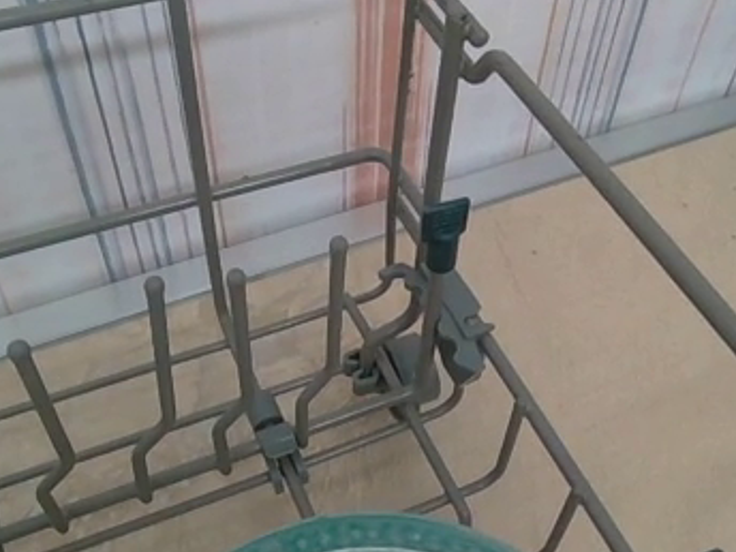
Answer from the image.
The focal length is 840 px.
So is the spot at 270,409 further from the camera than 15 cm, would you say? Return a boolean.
true
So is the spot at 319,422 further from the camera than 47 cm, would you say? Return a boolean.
false
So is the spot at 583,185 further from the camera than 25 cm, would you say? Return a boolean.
true
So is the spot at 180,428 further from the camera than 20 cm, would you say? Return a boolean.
true
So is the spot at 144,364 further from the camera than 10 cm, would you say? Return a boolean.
true
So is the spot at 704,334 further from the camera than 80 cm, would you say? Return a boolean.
false
